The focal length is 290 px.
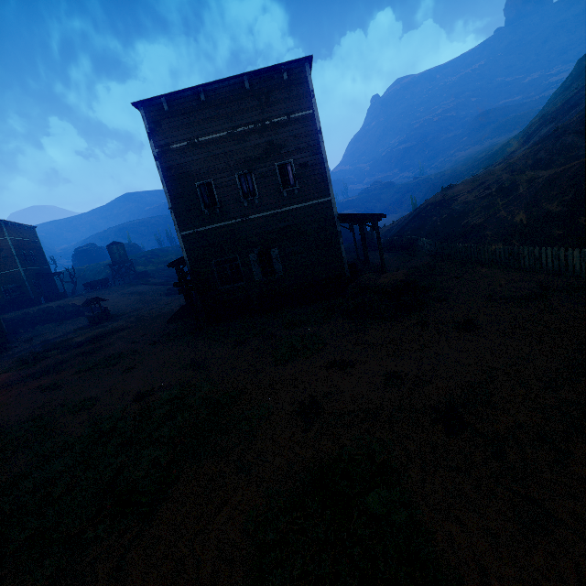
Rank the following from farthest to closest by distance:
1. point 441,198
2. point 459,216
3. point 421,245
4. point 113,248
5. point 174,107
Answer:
point 113,248, point 441,198, point 459,216, point 421,245, point 174,107

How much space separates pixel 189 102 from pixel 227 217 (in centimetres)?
544

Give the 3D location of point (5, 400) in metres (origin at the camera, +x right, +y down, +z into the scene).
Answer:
(-11.48, 4.30, 11.72)

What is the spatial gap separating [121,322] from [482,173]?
1645 inches

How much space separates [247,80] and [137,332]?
1526 cm

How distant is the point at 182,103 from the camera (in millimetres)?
13633

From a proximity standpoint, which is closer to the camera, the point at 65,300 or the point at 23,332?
the point at 23,332

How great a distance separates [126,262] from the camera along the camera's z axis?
1833 inches

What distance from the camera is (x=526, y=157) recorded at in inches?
982

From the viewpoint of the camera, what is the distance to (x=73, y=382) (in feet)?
39.5

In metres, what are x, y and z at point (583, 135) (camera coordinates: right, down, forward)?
(20.23, -10.99, 20.39)

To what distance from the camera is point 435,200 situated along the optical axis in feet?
97.4

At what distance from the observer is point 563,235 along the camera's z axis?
12.3m

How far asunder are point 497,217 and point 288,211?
13.4 meters

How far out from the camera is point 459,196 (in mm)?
27562

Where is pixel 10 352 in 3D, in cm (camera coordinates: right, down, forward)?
(-2172, 454, 2253)

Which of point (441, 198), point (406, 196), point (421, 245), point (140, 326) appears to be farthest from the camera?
point (406, 196)

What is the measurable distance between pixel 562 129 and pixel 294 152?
24.0 metres

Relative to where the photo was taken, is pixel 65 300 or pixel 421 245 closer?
pixel 421 245

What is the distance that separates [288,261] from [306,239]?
4.66ft

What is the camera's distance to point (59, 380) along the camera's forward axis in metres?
12.5

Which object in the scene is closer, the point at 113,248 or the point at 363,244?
the point at 363,244

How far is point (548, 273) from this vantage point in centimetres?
1076
